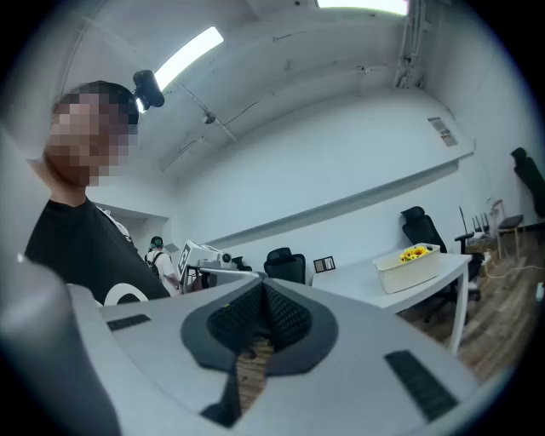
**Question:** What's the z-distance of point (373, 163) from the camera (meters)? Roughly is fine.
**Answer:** 1.18m

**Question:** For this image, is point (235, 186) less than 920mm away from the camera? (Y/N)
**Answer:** N

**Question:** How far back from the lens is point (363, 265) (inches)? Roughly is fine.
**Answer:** 42in

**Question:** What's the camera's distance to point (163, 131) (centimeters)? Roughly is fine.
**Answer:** 154cm

